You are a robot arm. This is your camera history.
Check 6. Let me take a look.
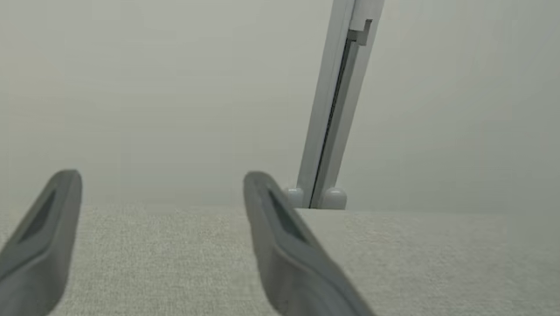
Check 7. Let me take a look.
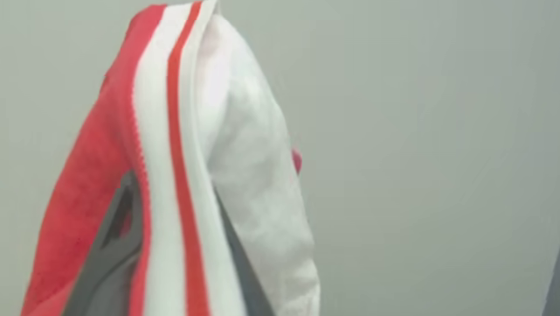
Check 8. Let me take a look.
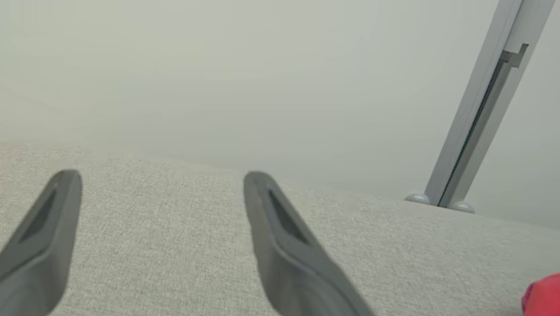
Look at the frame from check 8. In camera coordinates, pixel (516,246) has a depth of 44 cm.
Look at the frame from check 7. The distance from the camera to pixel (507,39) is 48 cm.
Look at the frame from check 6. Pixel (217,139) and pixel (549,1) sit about 50 cm from each other.
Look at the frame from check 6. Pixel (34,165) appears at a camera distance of 58 cm.
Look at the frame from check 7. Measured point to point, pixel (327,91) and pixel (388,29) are 8 cm apart.
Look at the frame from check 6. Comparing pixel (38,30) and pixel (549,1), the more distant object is pixel (549,1).
